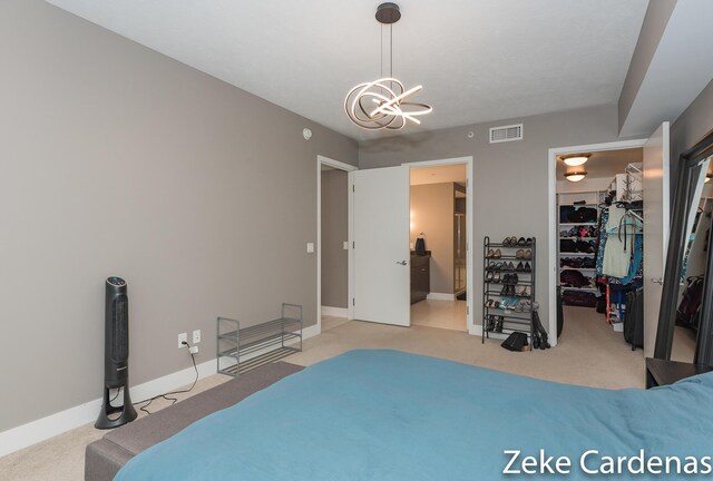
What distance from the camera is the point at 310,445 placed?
115 centimetres

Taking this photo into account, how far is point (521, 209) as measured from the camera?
15.3 feet

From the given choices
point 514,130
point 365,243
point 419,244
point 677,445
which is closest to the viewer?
point 677,445

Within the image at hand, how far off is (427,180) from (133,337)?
6162 millimetres

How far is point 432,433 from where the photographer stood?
3.95ft

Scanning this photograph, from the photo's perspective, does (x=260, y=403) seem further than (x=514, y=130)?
No

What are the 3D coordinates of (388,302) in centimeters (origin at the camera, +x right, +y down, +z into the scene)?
(45, 87, 539)

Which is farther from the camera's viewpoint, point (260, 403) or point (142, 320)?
point (142, 320)

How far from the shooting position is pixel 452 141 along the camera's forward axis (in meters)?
5.09

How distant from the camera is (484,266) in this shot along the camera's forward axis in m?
4.80

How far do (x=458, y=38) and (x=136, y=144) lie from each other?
2.55 m

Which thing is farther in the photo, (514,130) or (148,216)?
(514,130)

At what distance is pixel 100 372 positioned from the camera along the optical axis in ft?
8.80

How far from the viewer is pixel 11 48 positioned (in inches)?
88.9

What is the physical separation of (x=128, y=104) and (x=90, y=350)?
180 cm

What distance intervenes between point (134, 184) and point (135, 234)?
14.9 inches

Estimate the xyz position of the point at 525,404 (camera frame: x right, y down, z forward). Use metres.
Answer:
(0.62, 0.60, 1.39)

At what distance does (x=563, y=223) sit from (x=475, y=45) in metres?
5.76

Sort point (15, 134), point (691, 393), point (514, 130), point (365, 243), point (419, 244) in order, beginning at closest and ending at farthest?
point (691, 393)
point (15, 134)
point (514, 130)
point (365, 243)
point (419, 244)

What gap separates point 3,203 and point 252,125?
2178mm

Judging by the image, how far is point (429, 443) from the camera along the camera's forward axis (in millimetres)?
1146

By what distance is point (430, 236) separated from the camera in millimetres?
7977

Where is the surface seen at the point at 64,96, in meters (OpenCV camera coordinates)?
(-1.92, -0.95, 2.50)
